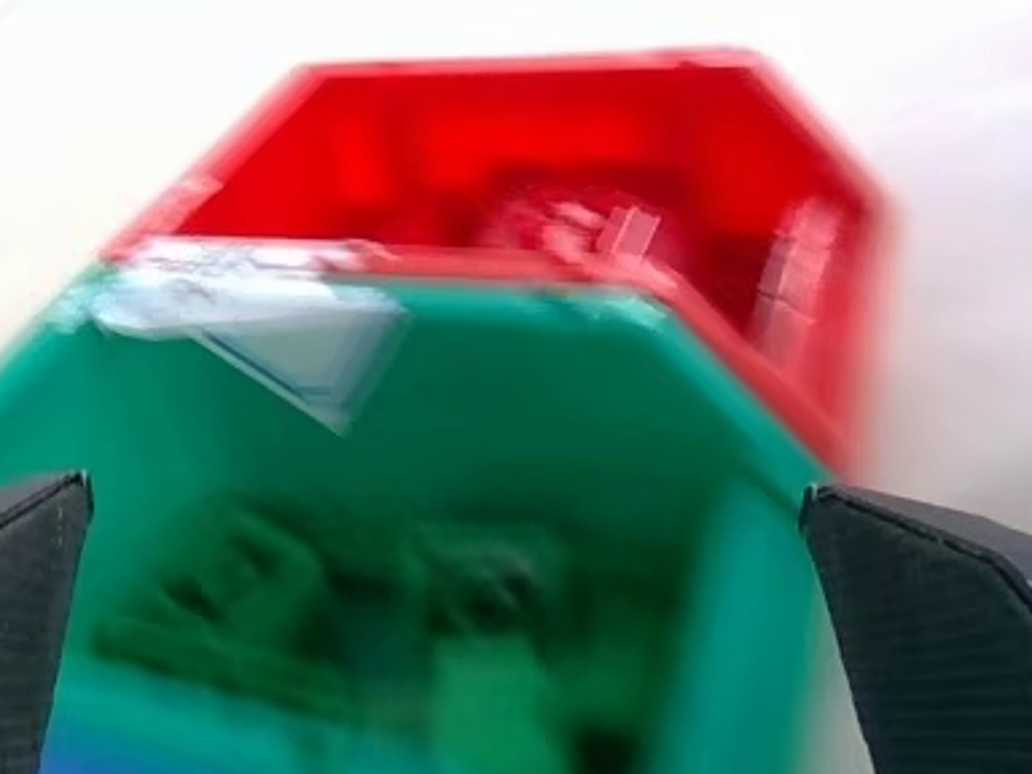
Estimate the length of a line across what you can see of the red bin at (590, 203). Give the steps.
True span ~ 18.1 cm
Opposite edges: (260, 109), (875, 284)
Apparent span = sqrt((875 - 260)**2 + (284 - 109)**2) = 639 px
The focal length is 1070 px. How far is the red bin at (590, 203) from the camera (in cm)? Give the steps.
Depth = focal length * true span / apparent span = 1070 * 18.1 / 639 = 30.3 cm
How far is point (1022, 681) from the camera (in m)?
0.07
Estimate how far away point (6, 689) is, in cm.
8.1
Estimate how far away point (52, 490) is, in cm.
9.7
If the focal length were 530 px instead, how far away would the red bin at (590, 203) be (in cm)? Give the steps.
Depth = focal length * true span / apparent span = 530 * 18.1 / 639 = 15.0 cm
